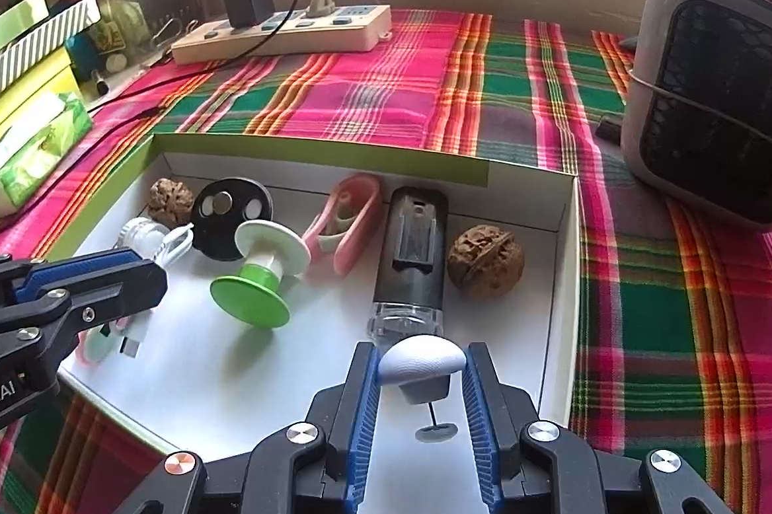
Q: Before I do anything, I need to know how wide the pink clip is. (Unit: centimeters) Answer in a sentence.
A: For the pink clip, the width is 2.5 cm.
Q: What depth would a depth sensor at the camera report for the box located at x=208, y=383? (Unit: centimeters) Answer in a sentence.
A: Seen from the camera, the box located at x=208, y=383 lies at a depth of 14.4 cm.
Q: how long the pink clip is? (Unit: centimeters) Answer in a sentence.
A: The object referred to as the pink clip is roughly 4.2 cm long.
